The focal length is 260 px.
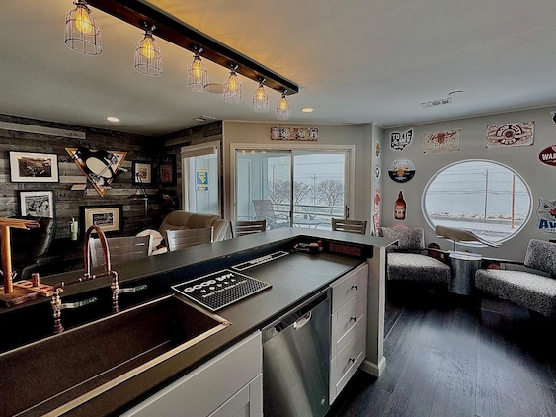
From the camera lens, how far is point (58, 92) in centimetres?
260

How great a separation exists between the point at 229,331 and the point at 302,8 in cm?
161

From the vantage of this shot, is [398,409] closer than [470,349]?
Yes

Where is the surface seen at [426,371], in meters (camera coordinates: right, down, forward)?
(1.15, 1.26, 2.10)

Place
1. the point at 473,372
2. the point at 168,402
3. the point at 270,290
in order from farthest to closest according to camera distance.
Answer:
the point at 473,372, the point at 270,290, the point at 168,402

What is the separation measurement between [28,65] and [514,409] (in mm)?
4260

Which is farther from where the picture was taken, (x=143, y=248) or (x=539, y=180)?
(x=539, y=180)

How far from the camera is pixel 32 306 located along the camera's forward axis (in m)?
0.94

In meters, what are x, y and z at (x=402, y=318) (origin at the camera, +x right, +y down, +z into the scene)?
(1.35, 1.19, 2.91)

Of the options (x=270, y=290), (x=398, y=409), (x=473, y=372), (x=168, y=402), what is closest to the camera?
(x=168, y=402)

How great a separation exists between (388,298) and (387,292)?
0.21 meters

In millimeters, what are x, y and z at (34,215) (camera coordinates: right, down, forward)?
(-3610, 104, 3766)

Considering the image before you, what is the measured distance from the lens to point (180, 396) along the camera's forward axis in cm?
78

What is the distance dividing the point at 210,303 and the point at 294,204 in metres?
3.05

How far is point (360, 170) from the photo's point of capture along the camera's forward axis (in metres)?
4.04

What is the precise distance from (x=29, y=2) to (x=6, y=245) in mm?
1278

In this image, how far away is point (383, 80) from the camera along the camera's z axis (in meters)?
2.35

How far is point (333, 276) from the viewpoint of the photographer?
1.63 metres

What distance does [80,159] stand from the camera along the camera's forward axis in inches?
164

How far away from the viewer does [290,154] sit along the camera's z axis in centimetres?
403

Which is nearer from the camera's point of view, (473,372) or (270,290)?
(270,290)

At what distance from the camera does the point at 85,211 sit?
4.33 m

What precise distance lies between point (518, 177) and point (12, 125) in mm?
6839
